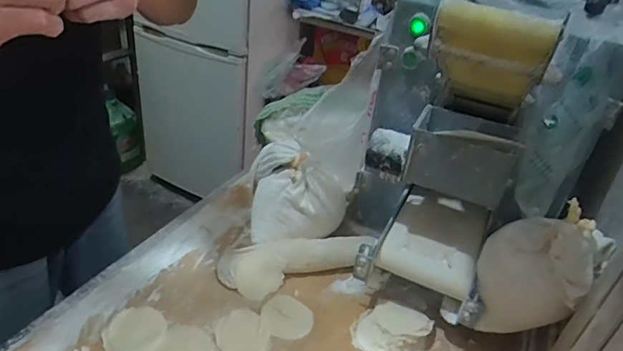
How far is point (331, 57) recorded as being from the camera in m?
1.85

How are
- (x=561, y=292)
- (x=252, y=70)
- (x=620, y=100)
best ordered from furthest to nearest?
(x=252, y=70) → (x=620, y=100) → (x=561, y=292)

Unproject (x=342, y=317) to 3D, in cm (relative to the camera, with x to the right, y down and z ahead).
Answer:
(4.6, 20.9, 65.8)

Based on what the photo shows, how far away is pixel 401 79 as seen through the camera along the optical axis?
0.67m

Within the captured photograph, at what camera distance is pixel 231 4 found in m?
1.49

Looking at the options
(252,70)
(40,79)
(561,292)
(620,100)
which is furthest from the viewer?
(252,70)

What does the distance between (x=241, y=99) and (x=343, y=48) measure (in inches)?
18.19

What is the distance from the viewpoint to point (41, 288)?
2.277ft

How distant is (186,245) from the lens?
74.4 cm

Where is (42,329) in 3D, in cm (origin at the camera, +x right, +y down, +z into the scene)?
(-35.8, 20.5, 59.5)

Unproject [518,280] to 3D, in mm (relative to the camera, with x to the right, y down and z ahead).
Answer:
(247, 126, 535)

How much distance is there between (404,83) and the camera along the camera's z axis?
66.6 cm

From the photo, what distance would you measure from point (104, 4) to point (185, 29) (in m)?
1.34

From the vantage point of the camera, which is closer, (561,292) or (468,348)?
(561,292)

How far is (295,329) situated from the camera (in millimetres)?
627

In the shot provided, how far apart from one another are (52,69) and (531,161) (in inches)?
26.08

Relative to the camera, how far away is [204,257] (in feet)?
2.39

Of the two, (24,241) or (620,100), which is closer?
(620,100)

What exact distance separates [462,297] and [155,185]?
71.20 inches

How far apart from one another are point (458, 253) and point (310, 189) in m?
0.25

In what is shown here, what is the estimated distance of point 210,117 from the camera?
1.81m

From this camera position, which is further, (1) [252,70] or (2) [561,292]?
(1) [252,70]

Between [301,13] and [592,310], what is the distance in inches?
56.66
